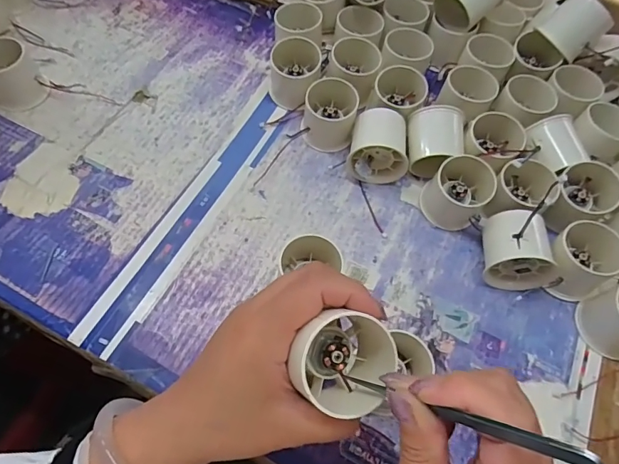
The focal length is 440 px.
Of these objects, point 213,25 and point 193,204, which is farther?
point 213,25

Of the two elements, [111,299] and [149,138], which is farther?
[149,138]

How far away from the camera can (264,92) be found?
0.485 meters

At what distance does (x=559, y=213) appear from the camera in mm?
404

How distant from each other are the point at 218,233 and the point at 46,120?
0.760ft

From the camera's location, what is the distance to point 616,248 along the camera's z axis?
1.256 ft

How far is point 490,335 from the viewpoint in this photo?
0.378 m

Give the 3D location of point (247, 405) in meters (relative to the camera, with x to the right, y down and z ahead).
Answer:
(-0.031, 0.086, 0.217)

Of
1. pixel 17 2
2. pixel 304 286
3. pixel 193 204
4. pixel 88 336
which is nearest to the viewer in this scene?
pixel 304 286

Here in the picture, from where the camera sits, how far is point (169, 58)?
0.509m

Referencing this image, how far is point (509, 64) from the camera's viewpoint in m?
0.461

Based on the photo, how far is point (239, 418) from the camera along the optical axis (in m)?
0.219

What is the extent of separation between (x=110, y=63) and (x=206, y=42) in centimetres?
11.4

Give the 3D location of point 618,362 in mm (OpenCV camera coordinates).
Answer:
(258, 109, 373)

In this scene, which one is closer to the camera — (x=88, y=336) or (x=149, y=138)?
(x=88, y=336)

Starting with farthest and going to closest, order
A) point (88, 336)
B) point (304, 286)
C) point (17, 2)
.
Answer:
point (17, 2) → point (88, 336) → point (304, 286)

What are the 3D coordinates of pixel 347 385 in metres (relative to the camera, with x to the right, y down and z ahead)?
(0.021, 0.085, 0.244)

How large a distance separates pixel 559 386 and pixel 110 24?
0.608m

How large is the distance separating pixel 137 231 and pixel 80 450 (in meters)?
0.207

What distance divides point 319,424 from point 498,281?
23.4cm

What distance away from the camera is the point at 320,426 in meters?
0.227

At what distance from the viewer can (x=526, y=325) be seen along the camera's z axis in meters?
0.384

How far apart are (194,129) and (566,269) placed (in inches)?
14.74
